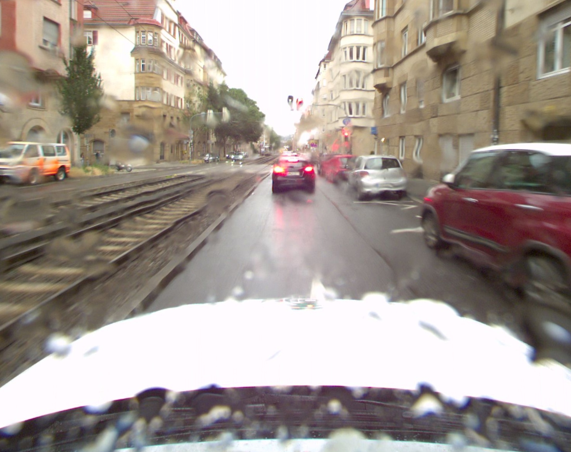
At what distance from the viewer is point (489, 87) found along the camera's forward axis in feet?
40.1

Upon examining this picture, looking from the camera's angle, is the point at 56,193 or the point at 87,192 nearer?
the point at 56,193

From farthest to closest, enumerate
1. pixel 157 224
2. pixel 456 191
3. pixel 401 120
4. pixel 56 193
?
1. pixel 401 120
2. pixel 56 193
3. pixel 157 224
4. pixel 456 191

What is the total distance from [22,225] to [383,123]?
23.5 m

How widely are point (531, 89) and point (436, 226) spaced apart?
7459mm

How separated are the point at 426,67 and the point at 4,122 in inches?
919

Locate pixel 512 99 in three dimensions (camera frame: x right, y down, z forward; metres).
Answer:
(6.89, -3.79, 10.95)

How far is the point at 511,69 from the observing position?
10.9 m

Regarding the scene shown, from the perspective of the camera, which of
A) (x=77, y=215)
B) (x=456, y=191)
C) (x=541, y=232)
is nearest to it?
(x=541, y=232)

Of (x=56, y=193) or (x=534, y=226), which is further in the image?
(x=56, y=193)

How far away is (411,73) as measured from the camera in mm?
19924

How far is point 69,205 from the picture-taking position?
1139 centimetres

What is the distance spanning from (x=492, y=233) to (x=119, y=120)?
47.1m

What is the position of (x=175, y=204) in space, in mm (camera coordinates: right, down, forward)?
(-3405, -704, 11808)

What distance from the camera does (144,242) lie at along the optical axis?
6471 millimetres

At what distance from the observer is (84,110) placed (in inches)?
857

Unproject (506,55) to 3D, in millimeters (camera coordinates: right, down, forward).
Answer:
(6972, -5261, 11115)

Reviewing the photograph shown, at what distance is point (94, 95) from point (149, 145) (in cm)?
2414

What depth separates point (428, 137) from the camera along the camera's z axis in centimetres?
1792

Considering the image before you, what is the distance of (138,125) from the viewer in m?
43.9

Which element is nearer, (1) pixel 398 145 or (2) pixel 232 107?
(1) pixel 398 145

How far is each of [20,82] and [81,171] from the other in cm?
681

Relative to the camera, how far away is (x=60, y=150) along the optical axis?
19.1 meters
